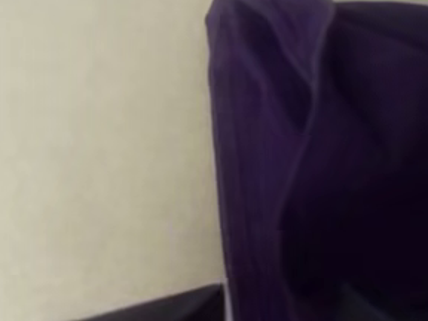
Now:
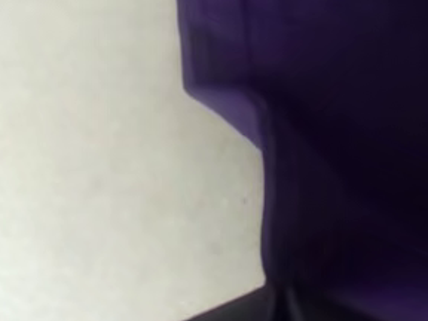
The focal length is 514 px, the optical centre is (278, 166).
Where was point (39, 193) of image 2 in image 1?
out of view
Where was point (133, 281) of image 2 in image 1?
out of view
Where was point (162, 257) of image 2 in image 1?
out of view
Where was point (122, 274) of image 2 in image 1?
out of view
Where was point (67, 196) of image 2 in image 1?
out of view
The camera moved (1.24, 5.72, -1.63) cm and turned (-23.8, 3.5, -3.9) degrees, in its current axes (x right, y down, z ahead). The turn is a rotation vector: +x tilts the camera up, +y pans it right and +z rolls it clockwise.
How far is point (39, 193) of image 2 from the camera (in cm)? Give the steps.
Match in image 1: out of view, so can't triangulate
Estimated depth ≈ 14.4 cm
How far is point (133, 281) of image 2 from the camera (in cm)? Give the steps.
Match in image 1: out of view, so can't triangulate
Estimated depth ≈ 14.7 cm
